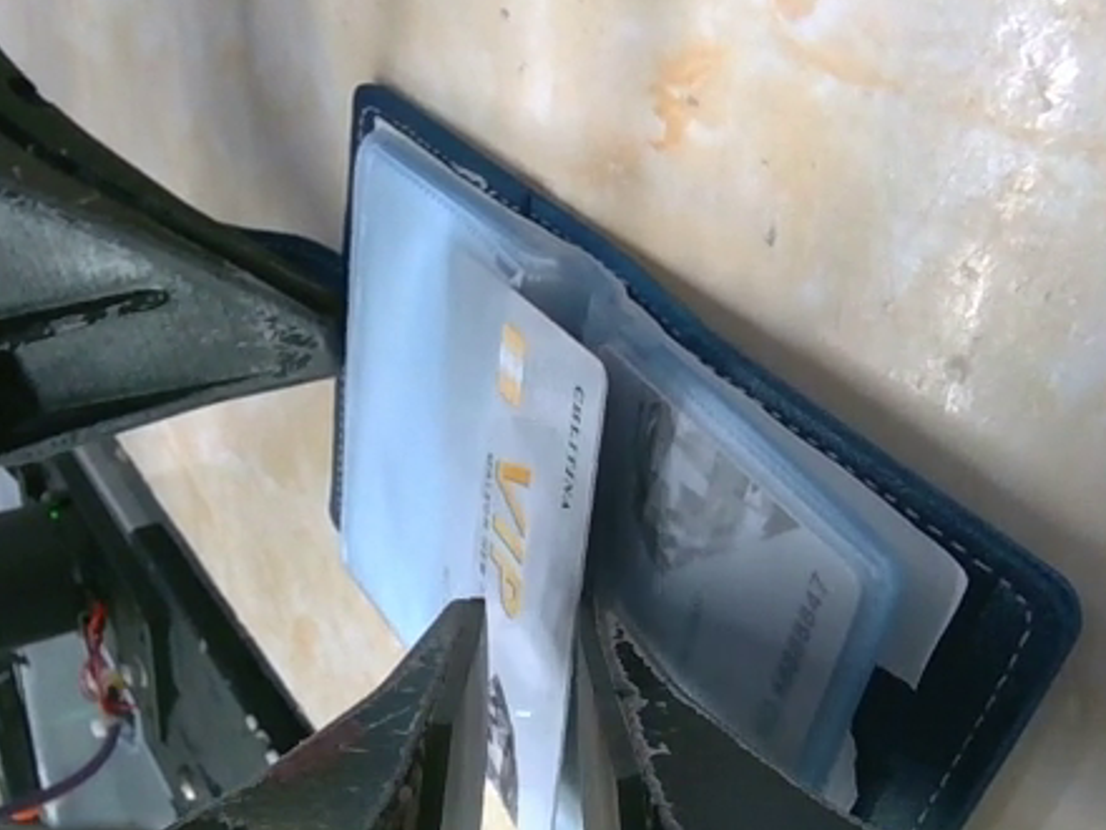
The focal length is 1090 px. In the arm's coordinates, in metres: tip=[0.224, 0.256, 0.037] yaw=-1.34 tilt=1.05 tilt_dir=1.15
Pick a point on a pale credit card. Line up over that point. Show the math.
Pale credit card: pixel (541, 436)
Spot straight below the gripper: (675, 575)
Gap right in the picture ≈ -0.006 m
Gap up in the picture ≈ 0.024 m
Picture right, in the arm's axes = (cos(yaw), sin(yaw)) = (cos(-1.34), sin(-1.34)) = (0.229, -0.973)
Picture up, in the arm's axes = (-sin(yaw), cos(yaw)) = (0.973, 0.229)
Move = gap right × picture right + gap up × picture up = -0.006 × (0.229, -0.973) + 0.024 × (0.973, 0.229) = (0.022, 0.011) m
New position = tip + move = (0.224, 0.256) + (0.022, 0.011) = (0.246, 0.267) m
Distance to move = √(0.022² + 0.011²) = 0.025 m
Lined up already (within 0.02 m)? 0.025 ≥ 0.02, so no
